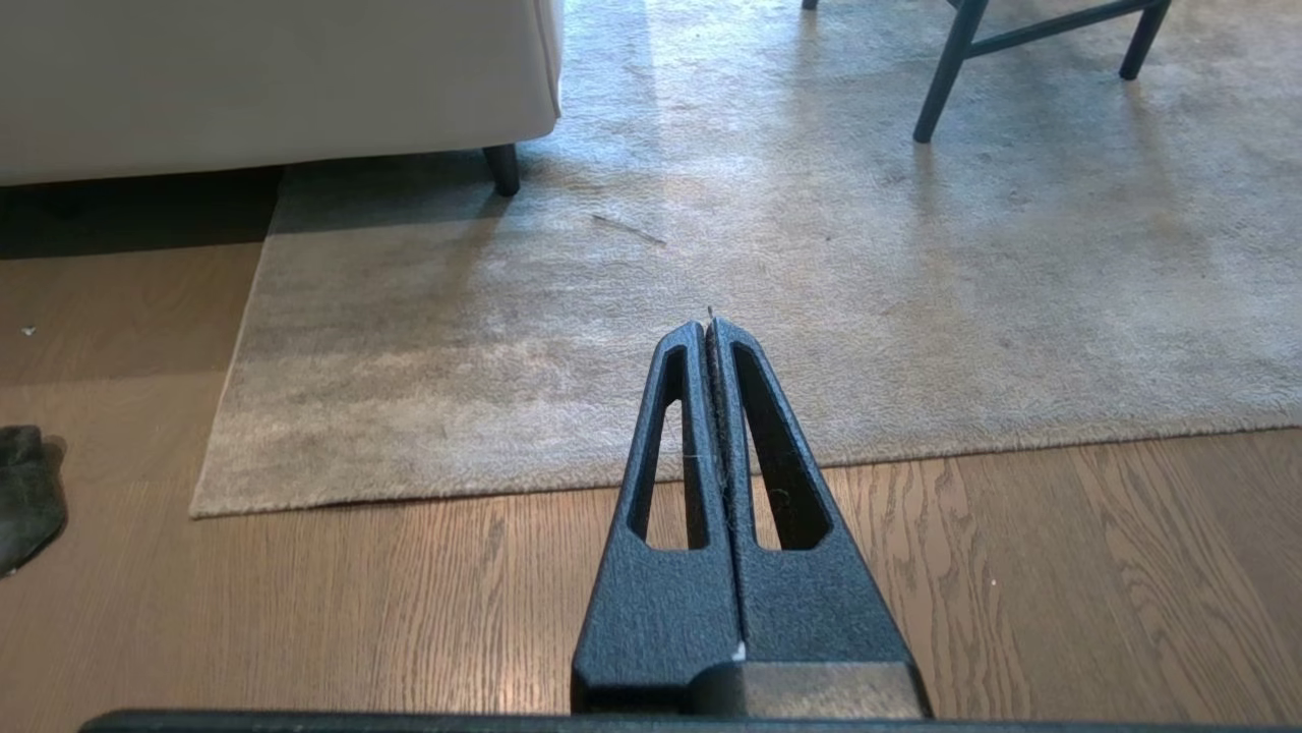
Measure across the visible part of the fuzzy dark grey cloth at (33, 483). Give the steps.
True span ≈ 14.5 cm
Edge pixels: (33, 426), (33, 555)
Span in the image = 555 − 426 = 129 px
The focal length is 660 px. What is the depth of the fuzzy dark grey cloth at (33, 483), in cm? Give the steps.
Depth = focal length × true span ÷ span in the image = 660 × 14.5 ÷ 129 = 74.2 cm
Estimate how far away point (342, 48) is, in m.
0.66
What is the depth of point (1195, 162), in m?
0.93
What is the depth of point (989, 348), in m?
0.79
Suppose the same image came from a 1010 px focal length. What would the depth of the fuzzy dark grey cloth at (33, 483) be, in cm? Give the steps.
Depth = focal length × true span ÷ span in the image = 1010 × 14.5 ÷ 129 = 113.5 cm
